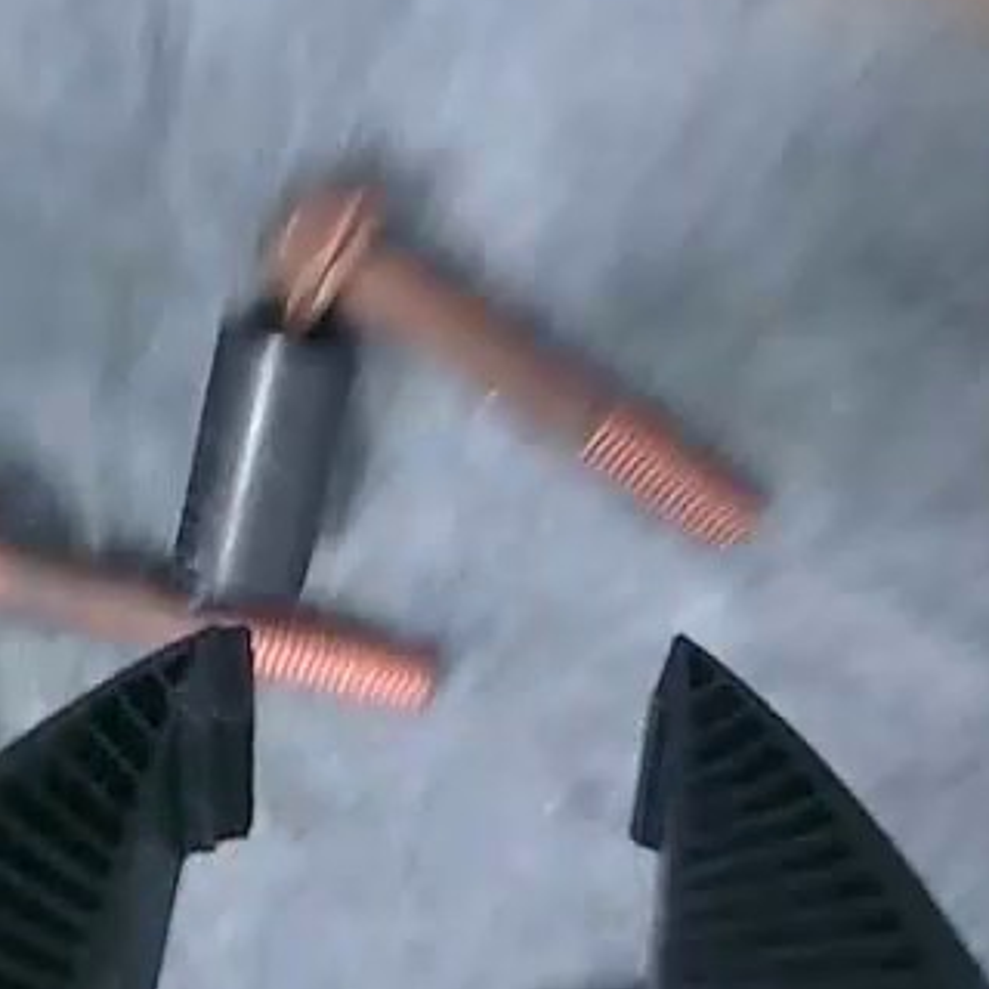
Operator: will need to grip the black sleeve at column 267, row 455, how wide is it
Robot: 18 mm
